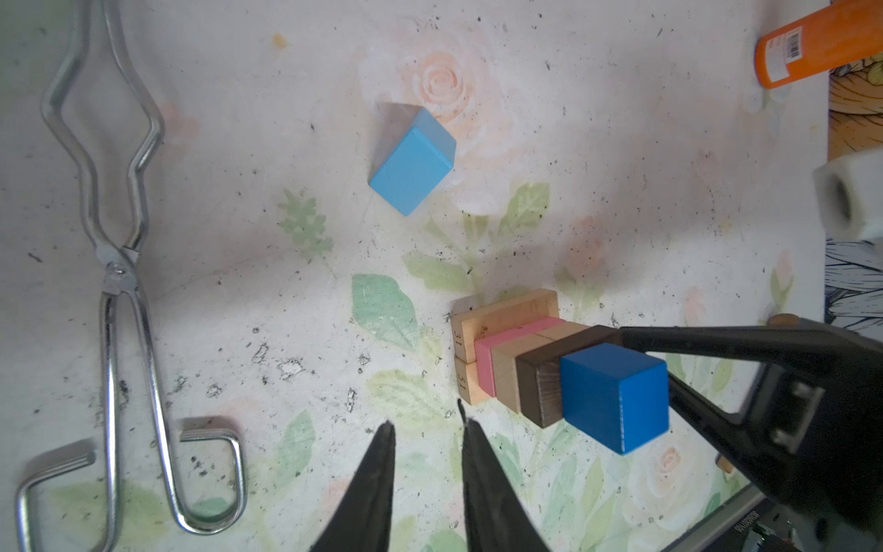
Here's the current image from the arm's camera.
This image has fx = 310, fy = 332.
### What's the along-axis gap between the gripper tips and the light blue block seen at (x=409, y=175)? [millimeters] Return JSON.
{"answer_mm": 105}

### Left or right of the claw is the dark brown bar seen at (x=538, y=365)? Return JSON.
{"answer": "right"}

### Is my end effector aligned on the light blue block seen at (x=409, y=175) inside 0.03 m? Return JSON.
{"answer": false}

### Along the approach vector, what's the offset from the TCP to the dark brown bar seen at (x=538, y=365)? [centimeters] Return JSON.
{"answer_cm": 4.6}

